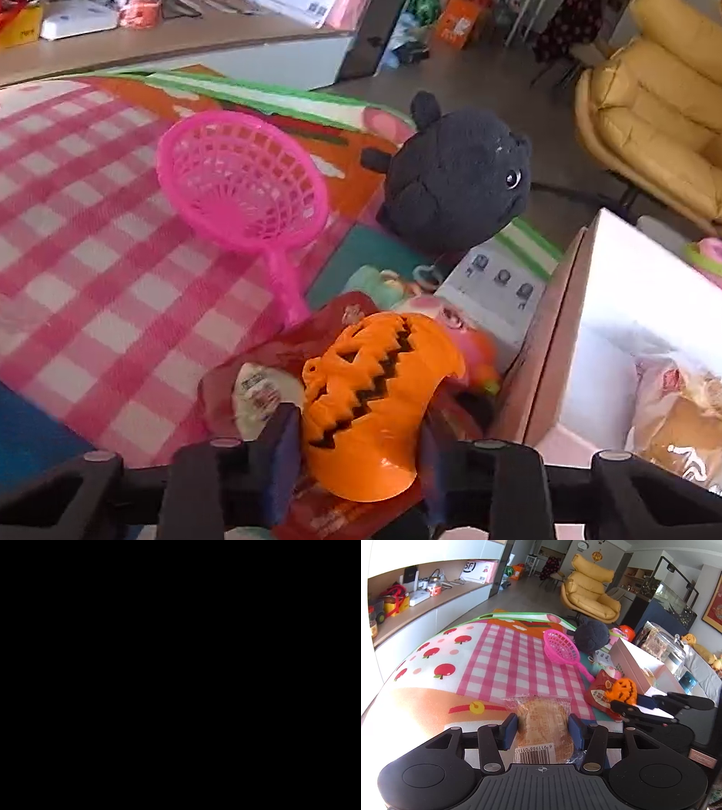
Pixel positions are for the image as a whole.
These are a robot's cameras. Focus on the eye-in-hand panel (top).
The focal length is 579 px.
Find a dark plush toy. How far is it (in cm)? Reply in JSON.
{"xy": [455, 192], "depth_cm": 26.9}
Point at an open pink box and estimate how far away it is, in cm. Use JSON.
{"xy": [693, 347], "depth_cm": 29.1}
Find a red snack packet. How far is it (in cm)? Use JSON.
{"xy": [263, 387], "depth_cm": 18.4}
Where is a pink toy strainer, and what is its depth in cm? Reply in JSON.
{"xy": [243, 186], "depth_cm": 25.5}
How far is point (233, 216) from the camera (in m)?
0.24
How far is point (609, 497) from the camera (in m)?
0.08
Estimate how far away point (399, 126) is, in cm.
44.1
